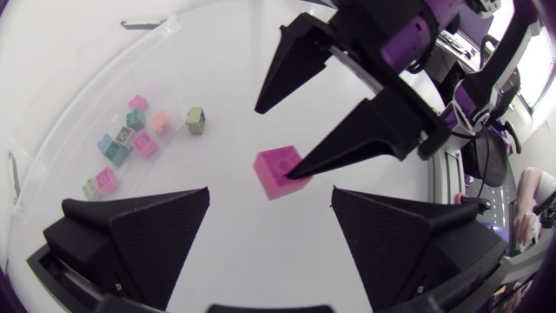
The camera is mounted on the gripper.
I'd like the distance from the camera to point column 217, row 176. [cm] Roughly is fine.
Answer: 26cm
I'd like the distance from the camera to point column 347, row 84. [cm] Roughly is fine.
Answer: 39cm
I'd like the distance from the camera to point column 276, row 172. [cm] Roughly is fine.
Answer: 14cm
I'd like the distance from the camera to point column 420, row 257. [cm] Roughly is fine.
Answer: 4cm
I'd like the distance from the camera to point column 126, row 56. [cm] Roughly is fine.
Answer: 13cm
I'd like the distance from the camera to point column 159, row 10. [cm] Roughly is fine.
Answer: 53cm
